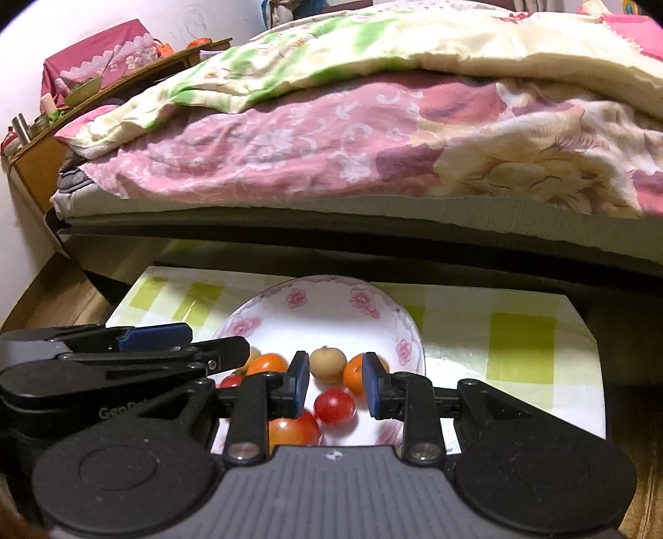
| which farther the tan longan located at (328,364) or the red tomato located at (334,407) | The tan longan. |
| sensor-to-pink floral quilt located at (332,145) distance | 199 millimetres. |
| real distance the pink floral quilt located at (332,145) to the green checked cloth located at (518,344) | 204 millimetres. |
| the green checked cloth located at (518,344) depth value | 207 millimetres. |
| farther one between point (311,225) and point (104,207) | Point (104,207). |
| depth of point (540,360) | 194 millimetres. |
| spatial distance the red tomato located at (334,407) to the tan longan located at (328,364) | 37 millimetres. |
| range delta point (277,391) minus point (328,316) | -169 millimetres. |
